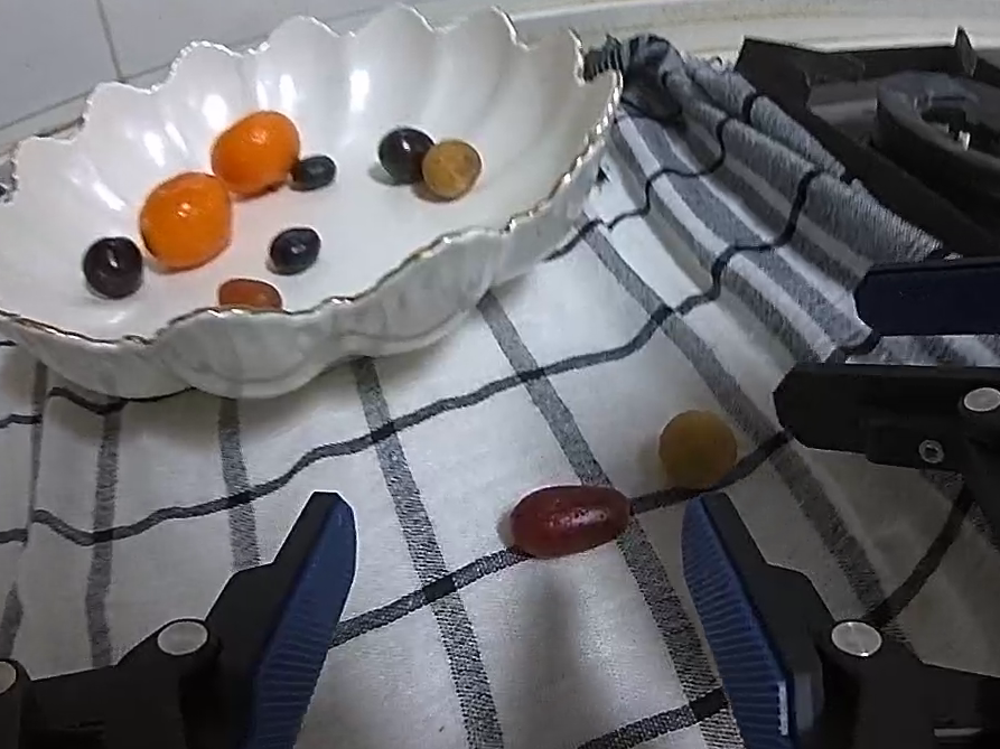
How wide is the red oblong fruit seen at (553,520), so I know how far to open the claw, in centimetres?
1.9 centimetres
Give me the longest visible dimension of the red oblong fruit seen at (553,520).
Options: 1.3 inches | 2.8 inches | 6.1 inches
1.3 inches
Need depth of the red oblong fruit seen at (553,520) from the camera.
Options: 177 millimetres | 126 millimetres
177 millimetres
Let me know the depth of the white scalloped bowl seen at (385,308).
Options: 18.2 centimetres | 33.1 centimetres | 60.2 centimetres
18.2 centimetres
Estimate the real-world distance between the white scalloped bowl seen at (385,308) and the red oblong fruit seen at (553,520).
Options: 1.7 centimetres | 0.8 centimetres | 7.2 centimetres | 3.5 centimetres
7.2 centimetres
